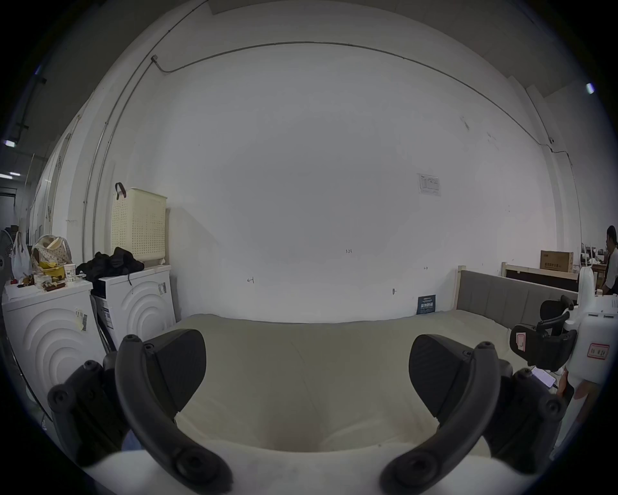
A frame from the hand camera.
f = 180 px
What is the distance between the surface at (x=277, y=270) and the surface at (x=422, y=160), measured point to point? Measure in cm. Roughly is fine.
My estimate is 135 centimetres.
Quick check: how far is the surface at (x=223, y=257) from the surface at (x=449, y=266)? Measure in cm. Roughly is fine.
About 167 centimetres apart.
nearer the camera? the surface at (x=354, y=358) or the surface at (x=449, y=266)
Looks like the surface at (x=354, y=358).
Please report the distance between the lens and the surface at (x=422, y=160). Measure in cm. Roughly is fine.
The depth is 113 centimetres.
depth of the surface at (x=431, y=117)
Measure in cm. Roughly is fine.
That's 110 centimetres.
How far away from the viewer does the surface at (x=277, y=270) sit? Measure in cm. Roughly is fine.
That's 115 centimetres.
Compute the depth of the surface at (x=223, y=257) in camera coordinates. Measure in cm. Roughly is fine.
I'd estimate 115 centimetres.
